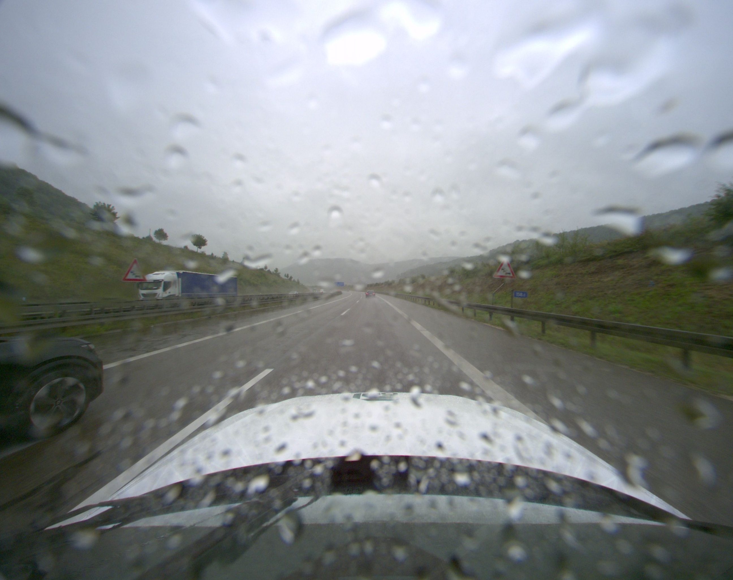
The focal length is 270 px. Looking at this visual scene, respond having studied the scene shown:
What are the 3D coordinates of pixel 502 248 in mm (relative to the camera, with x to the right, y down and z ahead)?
(5474, -1658, 11465)

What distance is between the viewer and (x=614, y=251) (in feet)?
50.1

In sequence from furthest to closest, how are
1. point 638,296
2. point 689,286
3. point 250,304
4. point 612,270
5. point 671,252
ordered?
point 250,304 > point 612,270 > point 671,252 > point 638,296 > point 689,286

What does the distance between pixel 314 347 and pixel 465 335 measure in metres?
4.77

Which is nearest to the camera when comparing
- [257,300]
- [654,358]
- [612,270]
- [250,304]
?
[654,358]

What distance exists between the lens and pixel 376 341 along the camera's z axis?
8.22 m

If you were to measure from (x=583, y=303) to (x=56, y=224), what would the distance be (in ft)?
255

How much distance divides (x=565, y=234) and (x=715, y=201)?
9275 millimetres

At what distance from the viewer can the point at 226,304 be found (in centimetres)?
1939

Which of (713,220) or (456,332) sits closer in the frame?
(456,332)

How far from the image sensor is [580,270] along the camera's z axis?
53.8 feet

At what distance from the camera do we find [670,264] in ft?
35.9

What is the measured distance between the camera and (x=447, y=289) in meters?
40.2

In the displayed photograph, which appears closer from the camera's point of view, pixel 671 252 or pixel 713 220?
pixel 713 220

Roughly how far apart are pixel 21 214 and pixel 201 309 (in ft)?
187

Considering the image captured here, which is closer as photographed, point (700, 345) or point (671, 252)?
point (700, 345)

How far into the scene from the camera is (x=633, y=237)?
48.4ft

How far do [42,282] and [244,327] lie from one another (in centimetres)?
3515

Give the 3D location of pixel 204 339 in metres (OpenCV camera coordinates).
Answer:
(-5.52, 1.66, 9.06)

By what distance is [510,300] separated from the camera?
434 inches

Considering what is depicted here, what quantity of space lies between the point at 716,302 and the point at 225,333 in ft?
51.6

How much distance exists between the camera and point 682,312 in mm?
8268

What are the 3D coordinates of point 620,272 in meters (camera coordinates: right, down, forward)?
(11.79, -0.75, 12.98)
